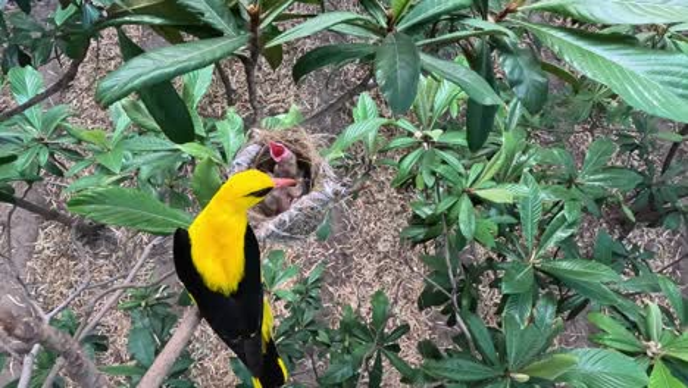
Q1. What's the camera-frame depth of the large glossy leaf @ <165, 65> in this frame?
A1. Maybe 94.7 cm.

